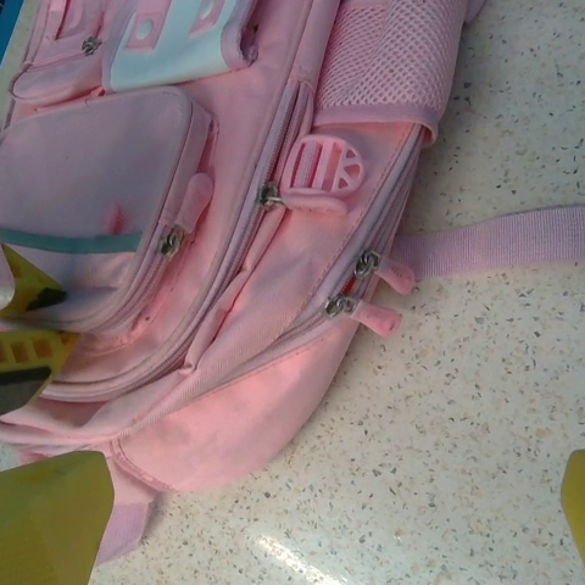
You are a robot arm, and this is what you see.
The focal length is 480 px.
[request] Can you see if the loose pink strap is left of the fingertips?
A: Yes
B: No
[reply] B
[request] Give me the range from the camera to the loose pink strap.
A: 23.6 cm
B: 14.5 cm
[reply] A
